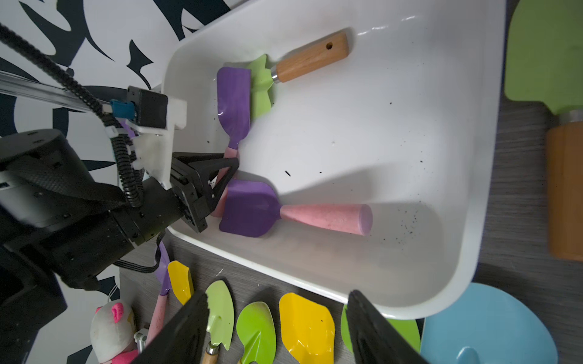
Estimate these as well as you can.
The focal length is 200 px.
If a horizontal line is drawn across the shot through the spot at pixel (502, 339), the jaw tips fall above it.
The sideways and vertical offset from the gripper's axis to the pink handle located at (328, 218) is 4.7 cm to the right and 3.5 cm down.
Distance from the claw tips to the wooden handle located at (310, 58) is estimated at 21.9 cm.
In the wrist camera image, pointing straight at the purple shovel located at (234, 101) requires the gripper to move up.
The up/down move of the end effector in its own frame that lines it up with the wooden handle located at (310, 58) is 10.3 cm up.
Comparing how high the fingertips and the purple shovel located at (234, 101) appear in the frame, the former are lower.
